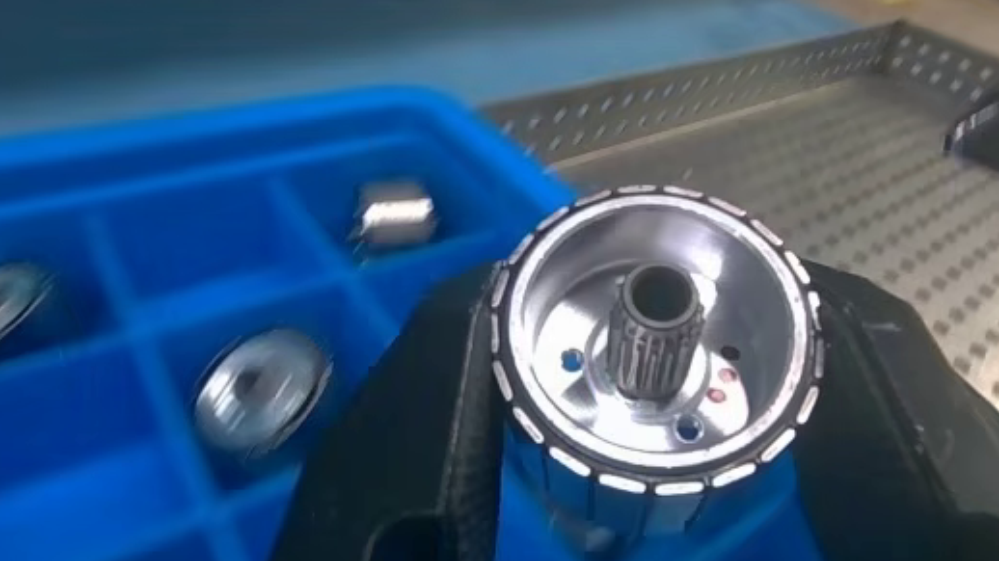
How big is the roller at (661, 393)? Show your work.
Real size ≈ 4.0 cm
Edge pixels: (637, 185), (678, 528)
Size in pixels = √((678 - 637)² + (528 - 185)²) = 345 px
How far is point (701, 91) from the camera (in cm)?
40.6
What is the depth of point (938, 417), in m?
0.07
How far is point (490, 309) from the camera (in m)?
0.09
